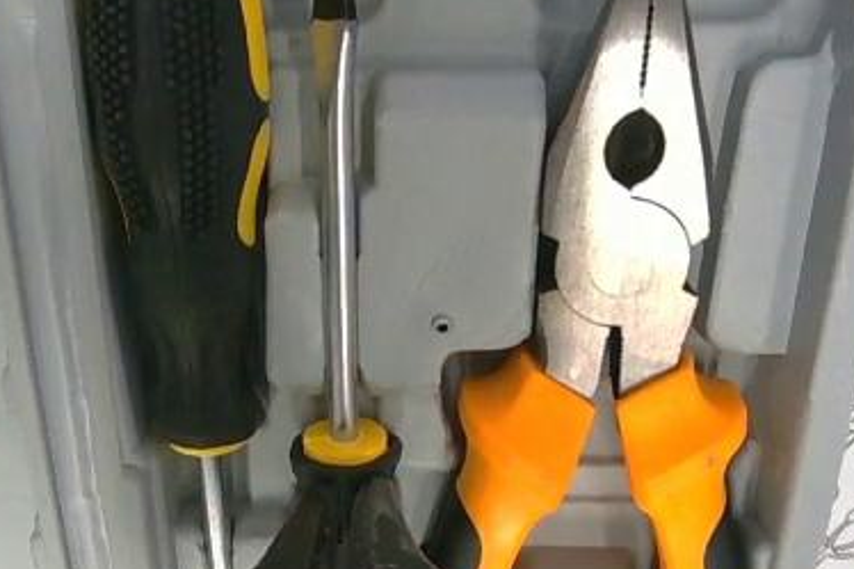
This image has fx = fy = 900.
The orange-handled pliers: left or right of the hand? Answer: right
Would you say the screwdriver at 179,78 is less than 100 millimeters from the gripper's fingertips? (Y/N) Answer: Y
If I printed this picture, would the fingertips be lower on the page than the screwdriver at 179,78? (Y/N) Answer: Y
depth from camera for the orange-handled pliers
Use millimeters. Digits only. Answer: 118
